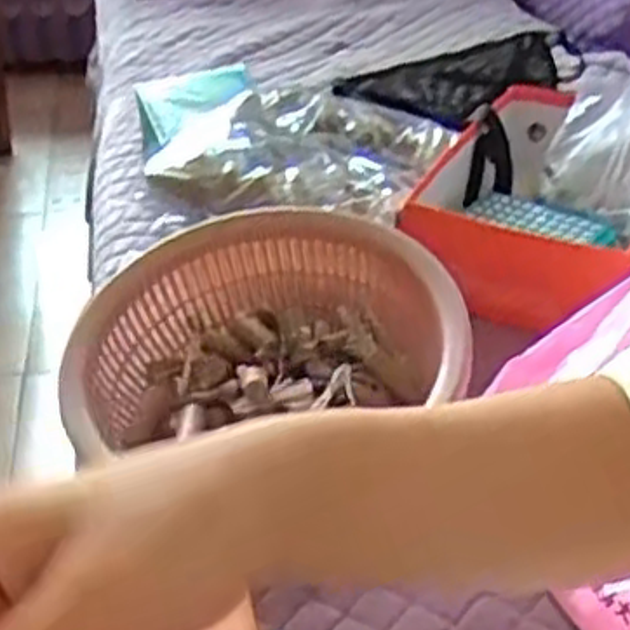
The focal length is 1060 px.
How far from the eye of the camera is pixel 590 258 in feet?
2.920

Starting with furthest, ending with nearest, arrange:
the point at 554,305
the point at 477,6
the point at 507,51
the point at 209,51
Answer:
the point at 477,6 > the point at 209,51 > the point at 507,51 > the point at 554,305

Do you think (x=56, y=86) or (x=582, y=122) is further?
(x=56, y=86)

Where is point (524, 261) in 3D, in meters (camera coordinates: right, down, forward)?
(0.172, -0.044, 0.879)

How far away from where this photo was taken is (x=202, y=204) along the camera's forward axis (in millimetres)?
919

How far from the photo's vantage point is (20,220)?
196.3 cm

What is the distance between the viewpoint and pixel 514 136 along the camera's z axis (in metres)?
1.072

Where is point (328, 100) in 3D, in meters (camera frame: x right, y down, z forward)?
(0.013, -0.215, 1.062)

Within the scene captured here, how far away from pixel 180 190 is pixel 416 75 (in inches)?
13.47

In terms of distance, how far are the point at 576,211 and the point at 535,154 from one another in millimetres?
182

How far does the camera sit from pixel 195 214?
0.925 meters

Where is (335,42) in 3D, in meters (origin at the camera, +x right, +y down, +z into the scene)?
(0.027, -0.374, 1.458)

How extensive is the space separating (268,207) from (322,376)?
15.4 centimetres

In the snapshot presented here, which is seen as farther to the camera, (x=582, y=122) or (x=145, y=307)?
(x=582, y=122)

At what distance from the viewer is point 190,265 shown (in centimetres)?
82.2

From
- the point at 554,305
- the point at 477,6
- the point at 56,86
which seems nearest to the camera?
the point at 554,305

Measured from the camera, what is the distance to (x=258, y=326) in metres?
0.824

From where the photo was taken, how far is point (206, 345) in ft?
2.664

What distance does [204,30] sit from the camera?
1.497 metres

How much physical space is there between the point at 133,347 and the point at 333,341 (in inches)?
6.38

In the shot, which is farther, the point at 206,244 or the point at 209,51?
the point at 209,51

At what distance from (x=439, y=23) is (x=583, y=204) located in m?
0.672

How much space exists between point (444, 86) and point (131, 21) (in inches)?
25.61
